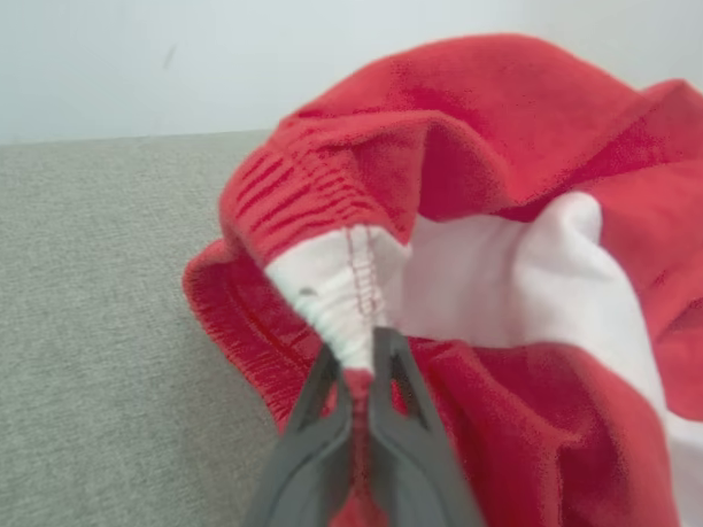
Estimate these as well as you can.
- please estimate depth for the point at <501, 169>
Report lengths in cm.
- 12.7cm
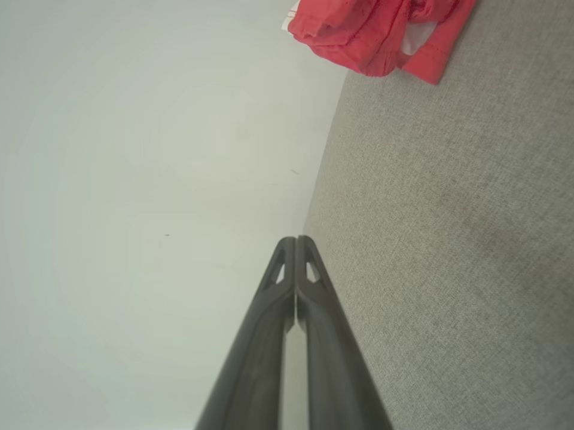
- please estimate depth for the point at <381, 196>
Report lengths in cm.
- 25.1cm
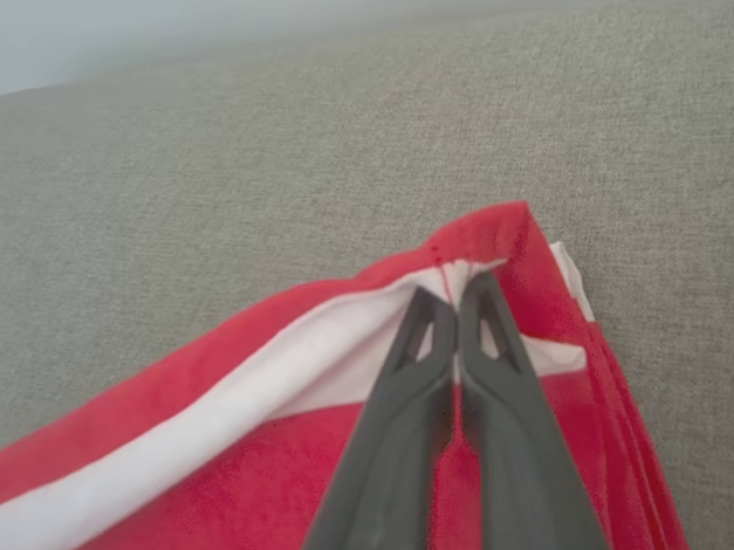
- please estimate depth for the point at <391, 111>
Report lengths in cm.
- 22.3cm
